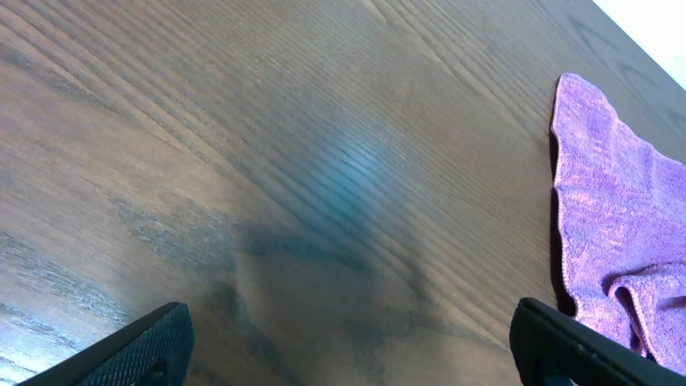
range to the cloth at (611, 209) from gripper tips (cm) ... 33.7
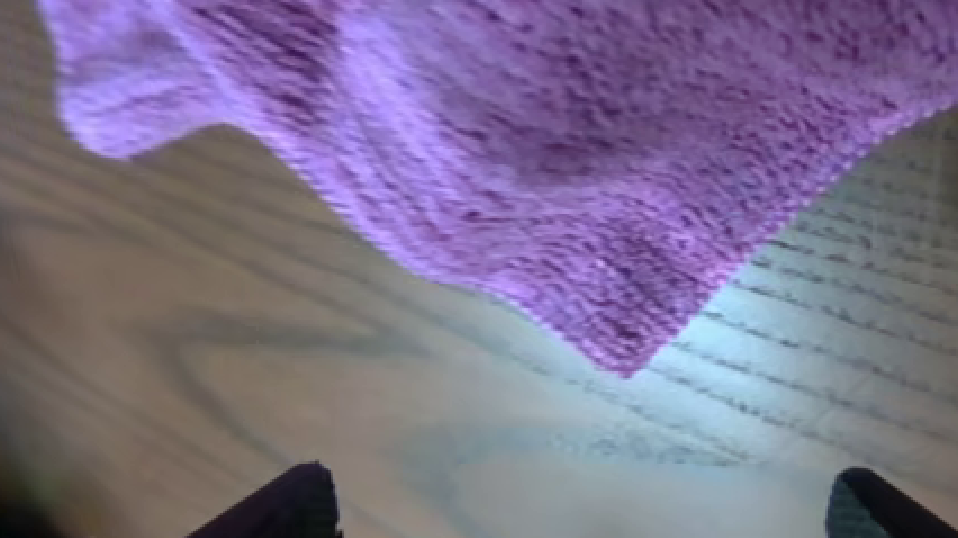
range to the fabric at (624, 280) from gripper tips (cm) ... 5.2
